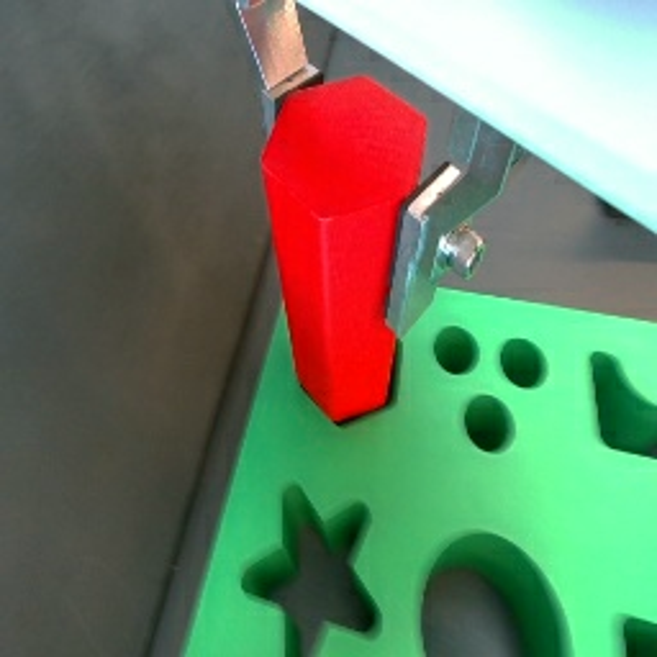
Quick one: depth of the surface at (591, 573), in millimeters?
148 millimeters

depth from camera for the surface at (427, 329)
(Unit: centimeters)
20.3 centimeters

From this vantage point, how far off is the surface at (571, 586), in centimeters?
14.7 centimeters

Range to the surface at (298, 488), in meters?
0.176 meters

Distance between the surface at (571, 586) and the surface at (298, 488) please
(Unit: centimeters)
10.8 centimeters

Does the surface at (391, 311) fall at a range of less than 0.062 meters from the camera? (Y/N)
N

